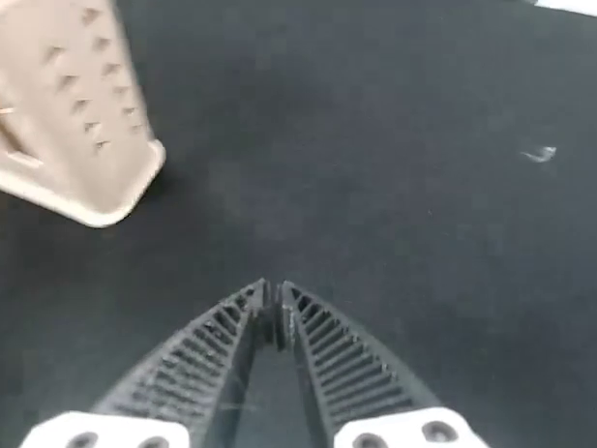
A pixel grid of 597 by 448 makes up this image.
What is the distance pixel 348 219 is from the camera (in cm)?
28.9

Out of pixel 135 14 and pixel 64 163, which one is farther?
pixel 135 14

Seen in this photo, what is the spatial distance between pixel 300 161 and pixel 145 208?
0.107 meters

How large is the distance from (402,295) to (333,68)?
17.7 cm

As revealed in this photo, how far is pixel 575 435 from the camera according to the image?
0.251 meters

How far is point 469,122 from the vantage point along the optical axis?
1.049 ft

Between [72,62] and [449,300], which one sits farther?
[449,300]

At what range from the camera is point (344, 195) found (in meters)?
0.294

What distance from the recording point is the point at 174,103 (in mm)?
314

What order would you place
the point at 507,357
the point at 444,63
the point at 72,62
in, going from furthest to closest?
the point at 444,63
the point at 507,357
the point at 72,62

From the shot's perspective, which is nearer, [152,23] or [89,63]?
[89,63]

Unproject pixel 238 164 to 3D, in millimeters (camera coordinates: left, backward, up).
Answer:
(41, -298, 41)

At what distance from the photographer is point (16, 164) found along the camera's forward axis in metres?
0.262

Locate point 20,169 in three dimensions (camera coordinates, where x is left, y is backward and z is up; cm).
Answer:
(17.0, -26.9, 3.3)

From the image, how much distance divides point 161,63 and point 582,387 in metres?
0.351

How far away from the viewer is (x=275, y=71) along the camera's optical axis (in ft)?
1.077

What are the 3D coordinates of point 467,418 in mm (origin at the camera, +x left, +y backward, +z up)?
(-95, -251, -110)

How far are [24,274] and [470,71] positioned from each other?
33.9cm

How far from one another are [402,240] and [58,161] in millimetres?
207

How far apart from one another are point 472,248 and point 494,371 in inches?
2.97

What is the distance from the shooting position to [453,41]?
348mm

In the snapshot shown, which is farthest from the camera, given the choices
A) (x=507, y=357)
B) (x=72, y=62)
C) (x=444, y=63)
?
(x=444, y=63)

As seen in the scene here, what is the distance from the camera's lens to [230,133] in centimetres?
30.6
